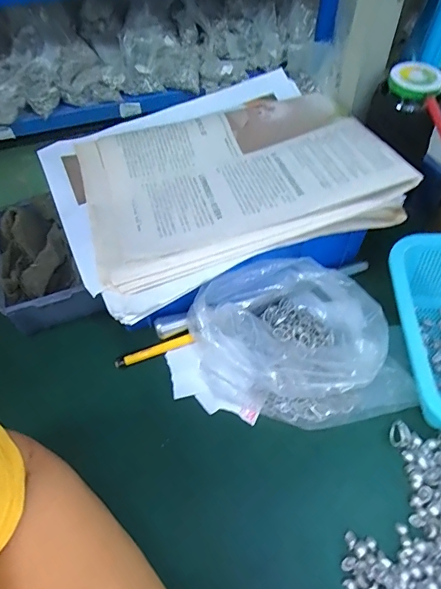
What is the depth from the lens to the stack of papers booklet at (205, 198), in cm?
42.2
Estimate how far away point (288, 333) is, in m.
0.345
